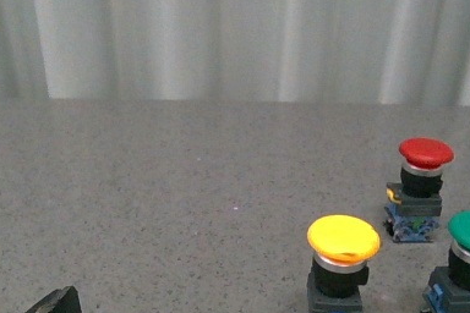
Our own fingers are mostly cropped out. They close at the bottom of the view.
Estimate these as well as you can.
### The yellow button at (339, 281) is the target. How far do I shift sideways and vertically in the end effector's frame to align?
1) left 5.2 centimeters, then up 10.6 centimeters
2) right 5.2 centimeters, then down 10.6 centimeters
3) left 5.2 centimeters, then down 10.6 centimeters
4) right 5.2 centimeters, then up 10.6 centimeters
2

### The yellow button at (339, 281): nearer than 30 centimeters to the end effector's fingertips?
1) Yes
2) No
1

